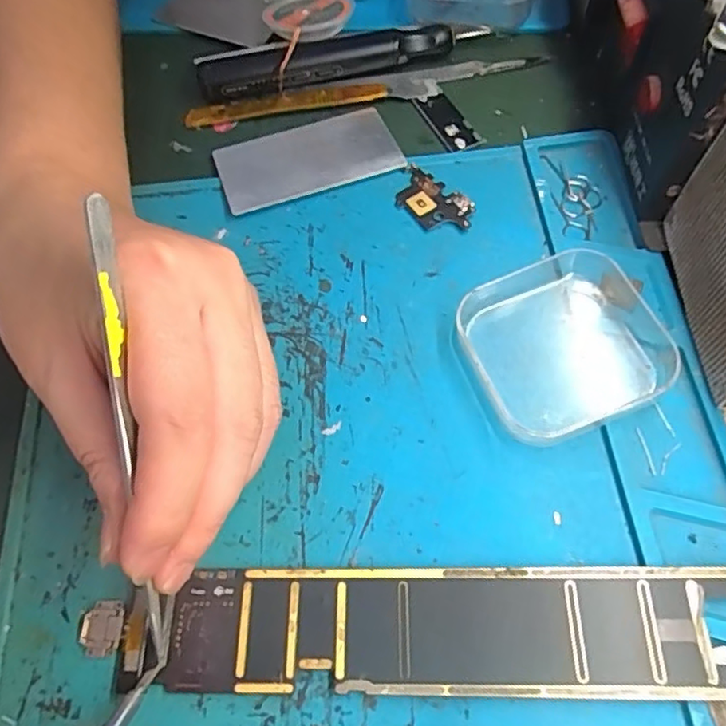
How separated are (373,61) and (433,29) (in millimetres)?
33

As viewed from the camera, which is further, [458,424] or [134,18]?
[134,18]

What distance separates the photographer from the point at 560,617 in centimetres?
18.3

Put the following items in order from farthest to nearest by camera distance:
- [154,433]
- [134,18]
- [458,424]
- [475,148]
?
[134,18] → [475,148] → [458,424] → [154,433]

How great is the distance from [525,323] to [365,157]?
0.106m

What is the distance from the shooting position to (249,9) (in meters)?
0.336

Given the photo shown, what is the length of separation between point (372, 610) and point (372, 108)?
0.738ft

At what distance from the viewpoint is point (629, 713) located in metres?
0.173

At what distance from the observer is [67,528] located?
20.8 centimetres

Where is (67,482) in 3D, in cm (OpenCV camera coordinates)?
(-10.5, 4.2, 21.5)

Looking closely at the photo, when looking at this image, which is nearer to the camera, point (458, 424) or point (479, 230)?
point (458, 424)

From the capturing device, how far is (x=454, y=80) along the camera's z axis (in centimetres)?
29.6

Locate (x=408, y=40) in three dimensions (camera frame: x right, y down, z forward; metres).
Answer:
(0.022, -0.155, 0.291)

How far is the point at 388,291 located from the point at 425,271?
0.018 meters

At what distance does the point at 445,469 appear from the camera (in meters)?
0.211

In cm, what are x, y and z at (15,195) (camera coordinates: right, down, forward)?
(-11.7, -5.6, 20.4)

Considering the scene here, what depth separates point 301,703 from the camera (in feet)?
0.594

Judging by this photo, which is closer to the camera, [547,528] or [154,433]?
[154,433]

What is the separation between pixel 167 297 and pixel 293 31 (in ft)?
0.617

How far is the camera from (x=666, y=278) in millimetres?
234

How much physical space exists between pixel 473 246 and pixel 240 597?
160mm

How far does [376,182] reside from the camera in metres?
0.268

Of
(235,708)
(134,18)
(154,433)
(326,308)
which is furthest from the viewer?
(134,18)
